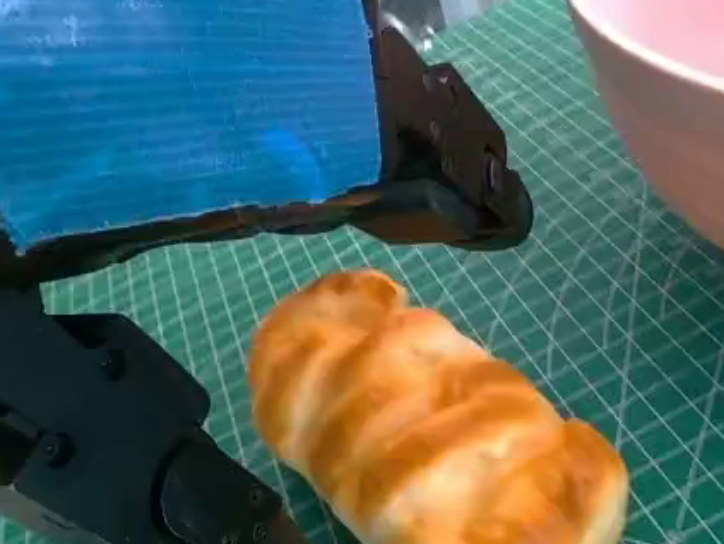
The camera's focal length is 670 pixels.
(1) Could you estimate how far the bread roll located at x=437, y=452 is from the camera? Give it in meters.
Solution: Roughly 0.150 meters
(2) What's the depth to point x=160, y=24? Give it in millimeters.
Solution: Roughly 61 millimeters
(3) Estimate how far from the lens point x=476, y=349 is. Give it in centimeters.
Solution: Roughly 17.9 centimeters
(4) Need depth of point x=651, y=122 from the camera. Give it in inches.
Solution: Roughly 5.7 inches
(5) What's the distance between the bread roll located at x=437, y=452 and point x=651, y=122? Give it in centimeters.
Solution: Roughly 8.7 centimeters
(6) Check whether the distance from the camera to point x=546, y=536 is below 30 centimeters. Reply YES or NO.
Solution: YES
